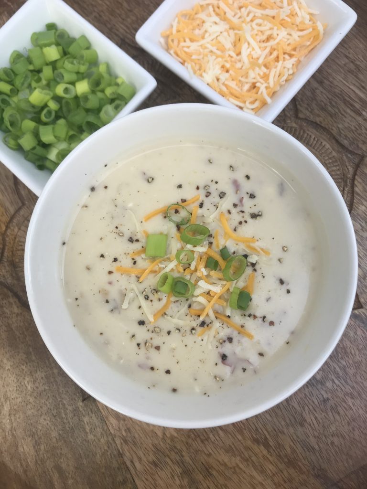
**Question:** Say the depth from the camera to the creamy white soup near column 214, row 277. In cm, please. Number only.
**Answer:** 30.8

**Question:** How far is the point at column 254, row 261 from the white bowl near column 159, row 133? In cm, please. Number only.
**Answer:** 7.7

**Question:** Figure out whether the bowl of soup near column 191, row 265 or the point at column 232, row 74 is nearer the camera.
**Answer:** bowl of soup near column 191, row 265

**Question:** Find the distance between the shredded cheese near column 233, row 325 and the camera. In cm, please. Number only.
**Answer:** 31.3

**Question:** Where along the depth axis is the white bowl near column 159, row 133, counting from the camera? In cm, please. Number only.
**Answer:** 31.7

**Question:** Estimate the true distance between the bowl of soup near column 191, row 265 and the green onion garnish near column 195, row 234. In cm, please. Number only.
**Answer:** 1.5

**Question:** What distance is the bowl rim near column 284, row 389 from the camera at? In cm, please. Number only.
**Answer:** 29.6

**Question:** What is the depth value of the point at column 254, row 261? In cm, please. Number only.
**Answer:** 31.3

